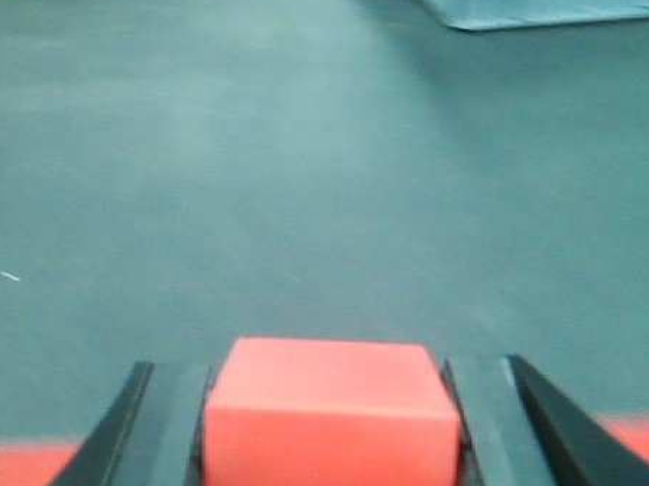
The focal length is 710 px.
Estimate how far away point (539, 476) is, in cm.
8.1
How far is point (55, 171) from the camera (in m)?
0.625
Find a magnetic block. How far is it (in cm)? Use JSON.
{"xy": [330, 437], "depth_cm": 8.9}
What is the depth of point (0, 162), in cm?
63.7
